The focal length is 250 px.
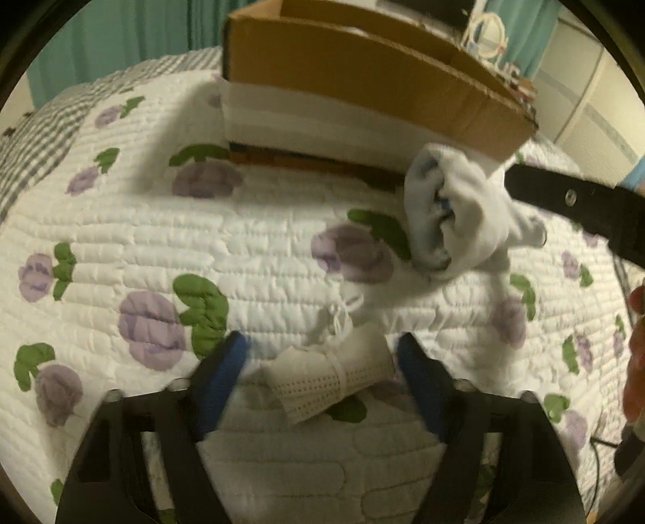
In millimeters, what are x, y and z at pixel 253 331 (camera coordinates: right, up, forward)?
(-33, -30, 116)

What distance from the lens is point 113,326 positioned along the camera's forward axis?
0.341ft

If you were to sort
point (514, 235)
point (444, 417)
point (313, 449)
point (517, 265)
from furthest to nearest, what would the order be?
1. point (517, 265)
2. point (514, 235)
3. point (313, 449)
4. point (444, 417)

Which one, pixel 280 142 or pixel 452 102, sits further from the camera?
pixel 280 142

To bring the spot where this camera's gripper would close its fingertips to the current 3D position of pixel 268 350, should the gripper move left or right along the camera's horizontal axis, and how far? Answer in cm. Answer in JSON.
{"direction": "left", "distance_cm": 2.5}

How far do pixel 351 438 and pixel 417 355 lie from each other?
4.7cm

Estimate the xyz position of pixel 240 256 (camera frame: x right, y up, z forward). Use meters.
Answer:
(-0.043, 0.008, 0.130)

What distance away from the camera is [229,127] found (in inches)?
5.17

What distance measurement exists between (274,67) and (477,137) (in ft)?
0.429

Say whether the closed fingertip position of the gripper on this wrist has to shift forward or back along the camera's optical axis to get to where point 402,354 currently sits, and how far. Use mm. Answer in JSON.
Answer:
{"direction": "back", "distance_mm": 28}

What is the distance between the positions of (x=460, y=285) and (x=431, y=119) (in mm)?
104

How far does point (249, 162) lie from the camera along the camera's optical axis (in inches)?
6.45

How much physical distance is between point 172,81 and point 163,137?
13.2 cm

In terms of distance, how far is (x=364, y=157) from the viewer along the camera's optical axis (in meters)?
0.151

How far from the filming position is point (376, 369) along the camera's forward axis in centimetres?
10.2

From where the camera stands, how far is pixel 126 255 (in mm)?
117

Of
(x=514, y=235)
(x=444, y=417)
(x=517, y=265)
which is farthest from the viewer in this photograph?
(x=517, y=265)

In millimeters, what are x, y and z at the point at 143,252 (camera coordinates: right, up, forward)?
(-104, 11, 120)

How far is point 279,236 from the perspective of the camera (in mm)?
140

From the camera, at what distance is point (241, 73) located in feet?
0.310

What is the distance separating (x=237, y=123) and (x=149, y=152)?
3.78 inches

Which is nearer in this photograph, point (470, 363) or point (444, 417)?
point (444, 417)

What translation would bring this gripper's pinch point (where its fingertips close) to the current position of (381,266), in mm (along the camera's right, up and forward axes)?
(35, 37, 9)

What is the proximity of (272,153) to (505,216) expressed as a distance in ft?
0.506

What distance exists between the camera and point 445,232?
105 mm

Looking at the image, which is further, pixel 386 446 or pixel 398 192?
pixel 398 192

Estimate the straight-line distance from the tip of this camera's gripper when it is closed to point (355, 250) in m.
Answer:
0.052
